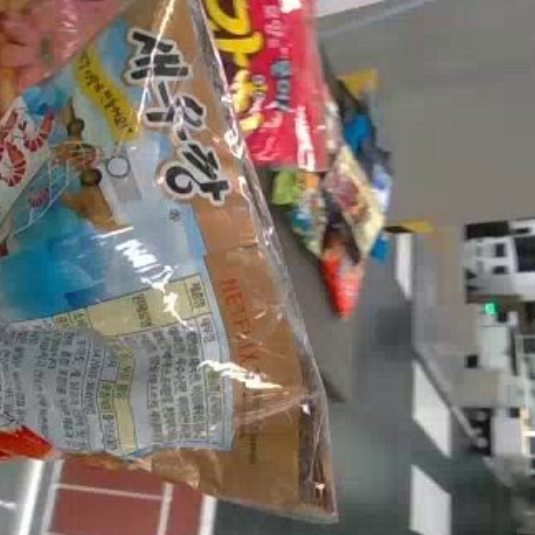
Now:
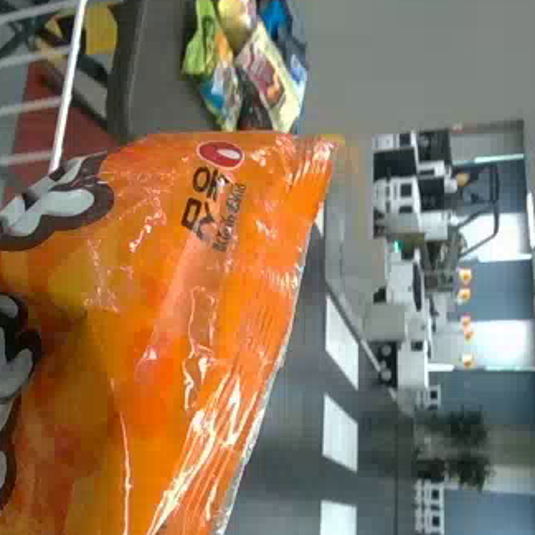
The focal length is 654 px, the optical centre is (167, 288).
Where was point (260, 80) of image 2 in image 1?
[344, 199]
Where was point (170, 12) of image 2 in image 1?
hidden
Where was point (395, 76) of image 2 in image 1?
[481, 171]
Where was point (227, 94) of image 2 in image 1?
[312, 217]
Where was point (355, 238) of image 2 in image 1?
[446, 305]
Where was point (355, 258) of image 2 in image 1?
[446, 323]
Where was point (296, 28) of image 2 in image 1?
[380, 138]
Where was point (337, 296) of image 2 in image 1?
[426, 362]
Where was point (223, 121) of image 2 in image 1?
[309, 240]
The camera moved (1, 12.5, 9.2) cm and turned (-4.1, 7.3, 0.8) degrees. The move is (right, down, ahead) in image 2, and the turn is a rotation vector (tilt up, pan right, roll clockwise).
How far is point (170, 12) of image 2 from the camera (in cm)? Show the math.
Match in image 1: hidden, so can't triangulate
Estimated depth ≈ 107.7 cm
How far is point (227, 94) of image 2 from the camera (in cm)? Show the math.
Match in image 1: (312, 217)
Lens distortion: small
Without the rotation = (312, 217) rotated by (4.1, -7.3, -0.8) degrees = (226, 170)
Parallax in y = 170 - 94 = 76 px
Pixels from centre = 170 - 288 = -118 px
Depth = (focal length × move down - pixels from centre × move ahead) / parallax = (654 × 12.5 - (-118) × 9.2) / 76 = (8175 - (-1085.6)) / 76 = 9260.6 / 76 = 121.9 cm
